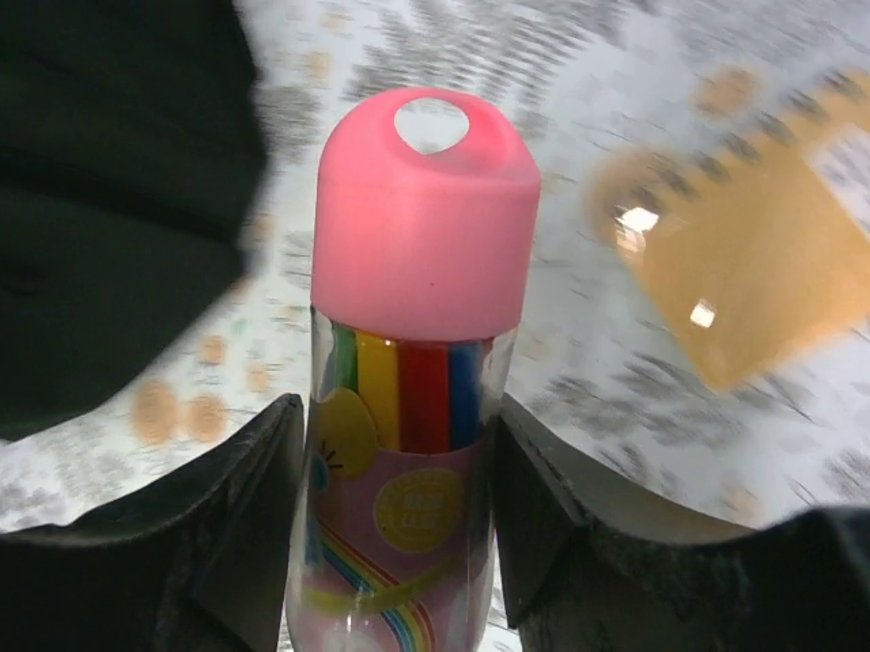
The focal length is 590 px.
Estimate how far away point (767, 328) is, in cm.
22.5
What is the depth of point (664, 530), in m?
0.062
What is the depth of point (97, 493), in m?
0.367
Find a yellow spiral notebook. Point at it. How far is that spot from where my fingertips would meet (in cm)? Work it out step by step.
Where the fingertips would meet: pixel (393, 405), depth ≈ 14.9 cm
Yellow spiral notebook: pixel (782, 238), depth ≈ 22.4 cm
Ahead = object depth − fingertip depth = 22.4 − 14.9 = 7.5 cm
Right of the fingertips ≈ 14.9 cm
Down from the fingertips ≈ -5.5 cm
Straight-line distance = √(ahead² + right² + down²) = √(7.5² + 14.9² + (-5.5)²) = 17.6 cm
